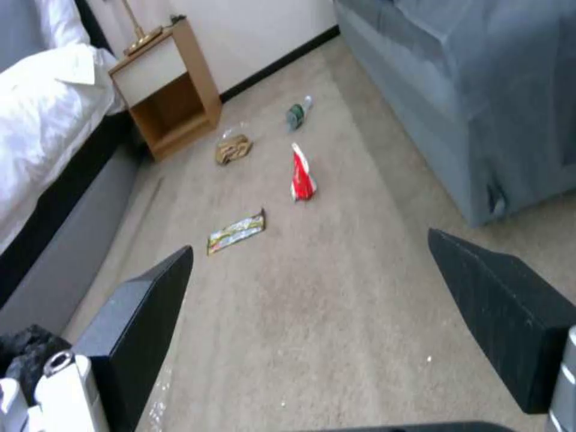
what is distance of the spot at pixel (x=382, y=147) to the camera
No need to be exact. It's about 0.90m away.
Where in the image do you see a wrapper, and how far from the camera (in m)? (x=237, y=231), 0.93m
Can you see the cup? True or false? False.
